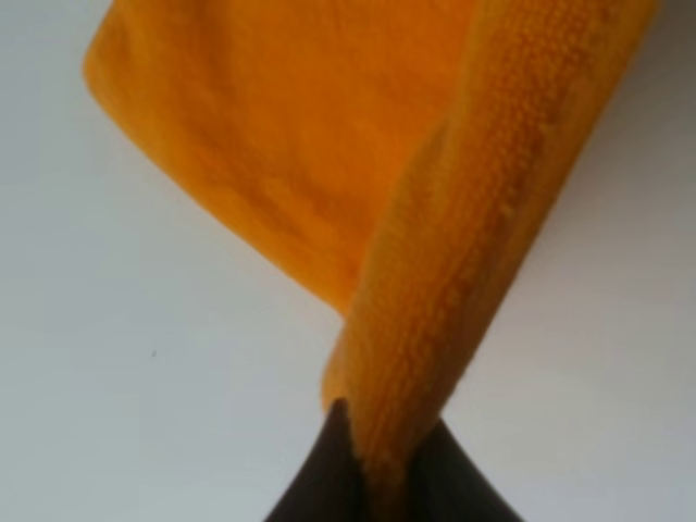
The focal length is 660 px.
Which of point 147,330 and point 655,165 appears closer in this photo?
point 655,165

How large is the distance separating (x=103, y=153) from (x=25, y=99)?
6.2 centimetres

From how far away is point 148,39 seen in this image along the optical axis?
27.0 cm

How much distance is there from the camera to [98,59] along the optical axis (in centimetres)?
28.4

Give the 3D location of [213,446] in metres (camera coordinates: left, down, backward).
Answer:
(0.059, 0.084, -0.297)

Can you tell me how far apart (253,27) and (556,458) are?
19.6cm

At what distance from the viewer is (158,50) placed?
10.59 inches

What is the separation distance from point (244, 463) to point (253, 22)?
18.4cm

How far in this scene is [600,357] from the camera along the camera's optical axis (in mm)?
227

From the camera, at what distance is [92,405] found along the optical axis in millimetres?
329

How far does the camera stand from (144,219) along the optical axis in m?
0.313

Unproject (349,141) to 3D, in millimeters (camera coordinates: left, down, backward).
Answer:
(-1, -43, -245)

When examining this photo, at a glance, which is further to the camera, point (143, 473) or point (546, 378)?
point (143, 473)

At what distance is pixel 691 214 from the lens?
215mm

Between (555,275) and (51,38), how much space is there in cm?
27.1

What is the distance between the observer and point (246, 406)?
0.950 ft

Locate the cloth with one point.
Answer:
(435, 251)
